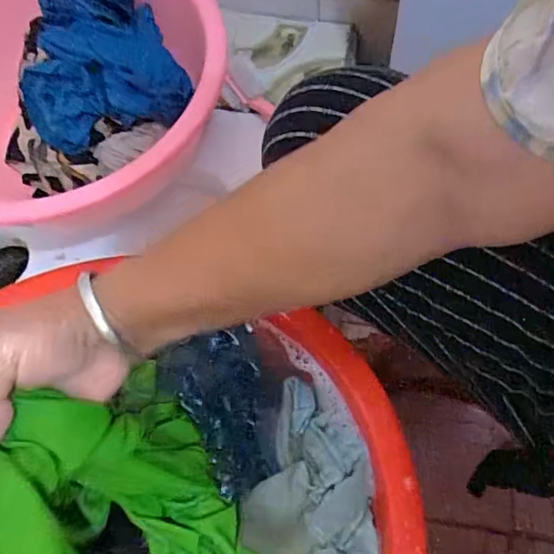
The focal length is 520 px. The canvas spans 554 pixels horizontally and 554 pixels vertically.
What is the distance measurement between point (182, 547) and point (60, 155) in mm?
405

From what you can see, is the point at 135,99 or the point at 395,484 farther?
the point at 135,99

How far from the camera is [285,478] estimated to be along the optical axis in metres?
0.397

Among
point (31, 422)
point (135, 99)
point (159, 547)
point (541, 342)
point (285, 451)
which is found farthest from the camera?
point (135, 99)

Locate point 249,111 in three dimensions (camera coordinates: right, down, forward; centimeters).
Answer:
(-3.2, -20.7, 65.4)

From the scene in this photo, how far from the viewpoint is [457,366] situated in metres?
0.342

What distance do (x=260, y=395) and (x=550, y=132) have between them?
298mm

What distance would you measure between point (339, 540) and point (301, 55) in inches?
22.64

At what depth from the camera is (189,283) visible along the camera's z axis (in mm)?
291

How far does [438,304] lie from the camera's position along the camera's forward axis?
0.321 meters

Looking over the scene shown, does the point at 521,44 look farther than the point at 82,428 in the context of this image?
No

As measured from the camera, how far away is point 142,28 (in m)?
0.583

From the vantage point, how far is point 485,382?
34.2 cm

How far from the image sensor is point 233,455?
0.408 metres

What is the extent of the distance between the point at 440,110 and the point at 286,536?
1.028ft

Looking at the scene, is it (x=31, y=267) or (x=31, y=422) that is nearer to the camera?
(x=31, y=422)

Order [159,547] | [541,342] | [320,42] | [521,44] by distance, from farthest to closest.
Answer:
[320,42]
[159,547]
[541,342]
[521,44]

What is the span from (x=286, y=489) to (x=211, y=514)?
5.6 centimetres

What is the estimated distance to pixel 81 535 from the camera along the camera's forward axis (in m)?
0.333

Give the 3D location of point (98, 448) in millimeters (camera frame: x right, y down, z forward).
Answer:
(-99, 97, 306)

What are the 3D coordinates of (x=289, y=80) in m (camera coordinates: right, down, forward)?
(0.019, -0.262, 0.692)

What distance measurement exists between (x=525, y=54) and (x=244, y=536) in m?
0.360

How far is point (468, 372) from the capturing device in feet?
1.124
